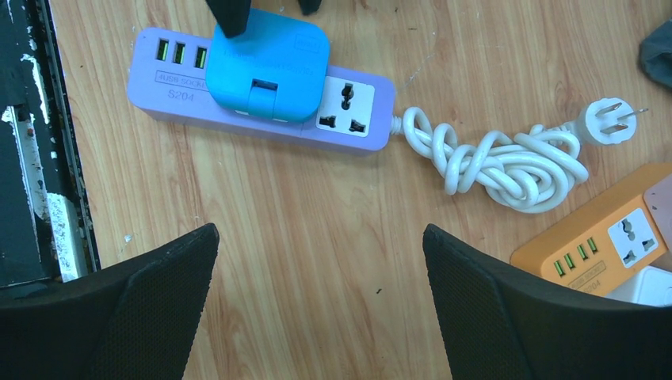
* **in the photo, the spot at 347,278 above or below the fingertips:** Below
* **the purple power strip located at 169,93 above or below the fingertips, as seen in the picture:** Above
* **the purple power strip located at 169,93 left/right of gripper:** Left
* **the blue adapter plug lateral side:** Left
